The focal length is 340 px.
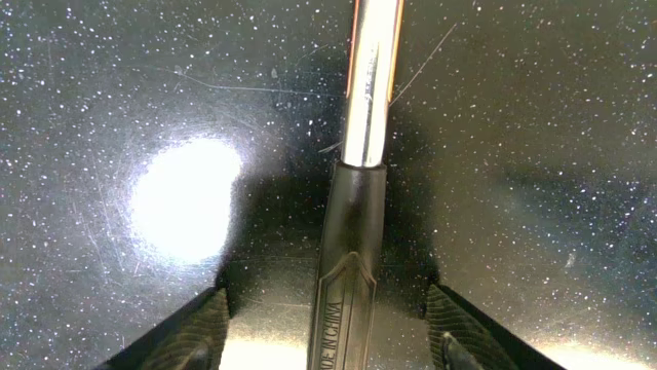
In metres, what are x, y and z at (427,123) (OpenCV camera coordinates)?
(0.026, -0.016, 0.085)

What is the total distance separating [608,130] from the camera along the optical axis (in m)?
0.085

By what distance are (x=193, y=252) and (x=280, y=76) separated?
0.053 m

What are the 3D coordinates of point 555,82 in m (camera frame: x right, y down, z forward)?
(0.057, -0.026, 0.083)

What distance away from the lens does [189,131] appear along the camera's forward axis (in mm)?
85

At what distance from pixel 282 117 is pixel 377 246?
4.0 cm

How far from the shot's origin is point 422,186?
88mm

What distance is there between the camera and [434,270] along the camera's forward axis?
0.094m

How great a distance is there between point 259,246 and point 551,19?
0.092 metres

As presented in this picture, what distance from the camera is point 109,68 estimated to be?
8.2 centimetres

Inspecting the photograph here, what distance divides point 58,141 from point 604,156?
5.58 inches

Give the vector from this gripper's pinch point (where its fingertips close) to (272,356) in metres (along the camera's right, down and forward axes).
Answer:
(-0.016, 0.020, 0.000)

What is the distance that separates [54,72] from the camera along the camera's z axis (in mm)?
82

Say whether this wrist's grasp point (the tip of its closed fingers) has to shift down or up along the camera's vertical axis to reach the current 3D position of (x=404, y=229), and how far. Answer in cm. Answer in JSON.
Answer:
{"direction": "up", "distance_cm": 1.9}

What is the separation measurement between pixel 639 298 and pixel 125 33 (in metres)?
0.155

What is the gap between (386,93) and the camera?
3.17 inches

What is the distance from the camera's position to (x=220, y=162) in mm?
87

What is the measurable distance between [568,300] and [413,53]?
0.083 meters

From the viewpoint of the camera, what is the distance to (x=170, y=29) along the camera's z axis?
3.18 inches

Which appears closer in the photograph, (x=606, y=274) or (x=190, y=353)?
(x=190, y=353)

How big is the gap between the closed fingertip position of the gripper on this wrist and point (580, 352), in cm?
7.8

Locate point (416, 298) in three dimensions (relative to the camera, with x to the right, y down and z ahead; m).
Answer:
(0.026, 0.032, 0.096)

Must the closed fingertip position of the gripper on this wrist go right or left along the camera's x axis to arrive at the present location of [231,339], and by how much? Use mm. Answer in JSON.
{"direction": "left", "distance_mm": 28}
